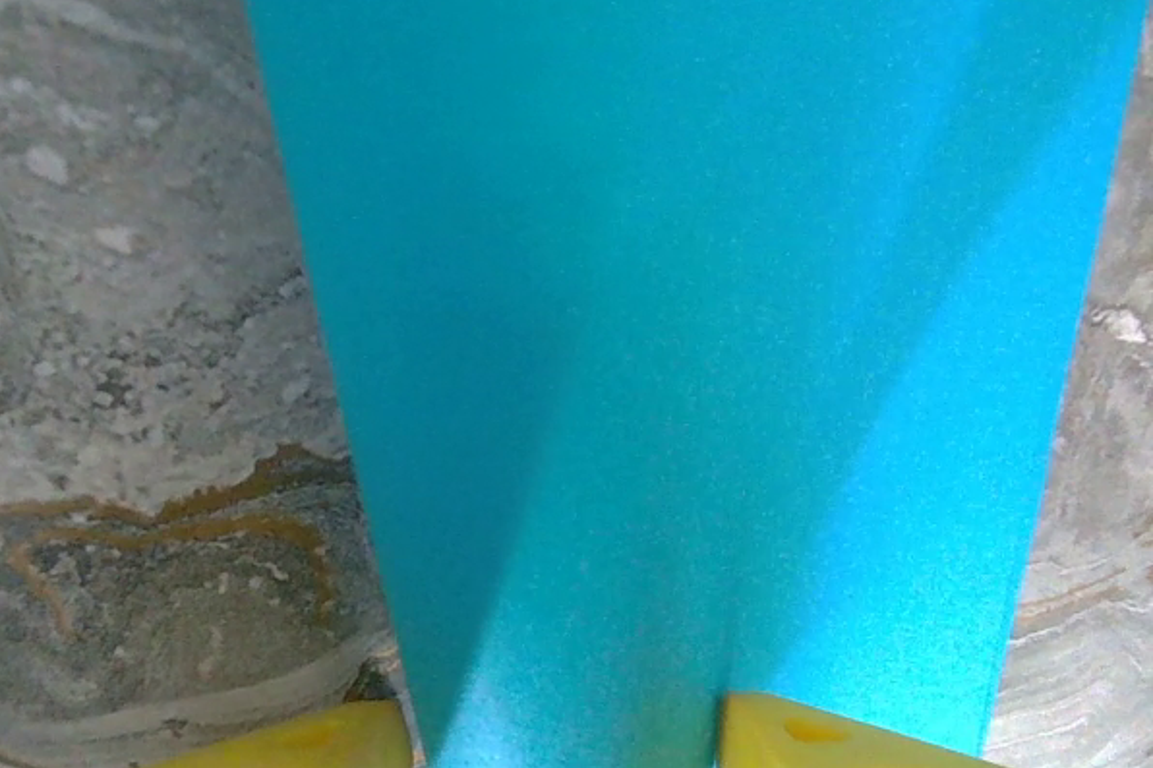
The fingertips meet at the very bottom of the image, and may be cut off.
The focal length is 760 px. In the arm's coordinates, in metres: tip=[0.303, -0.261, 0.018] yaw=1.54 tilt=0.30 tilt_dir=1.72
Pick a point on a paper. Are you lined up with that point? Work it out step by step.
Paper: at (689, 335)
Spot straight below the gripper: (554, 737)
Error right in the image ≈ 0.013 m
Error up in the image ≈ 0.049 m
Image right, in the arm's axes = (cos(yaw), sin(yaw)) = (cos(1.54), sin(1.54)) = (0.031, 1.000)
Image up, in the arm's axes = (-sin(yaw), cos(yaw)) = (-1.000, 0.031)
Move = error right * image right + error up * image up = 0.013 * (0.031, 1.000) + 0.049 * (-1.000, 0.031) = (-0.049, 0.015) m
Target = tip + move = (0.303, -0.261) + (-0.049, 0.015) = (0.254, -0.246) m
Distance to move = sqrt((-0.049)^2 + 0.015^2) = 0.051 m
Lined up (within 0.02 m)? 0.051 >= 0.02, so no
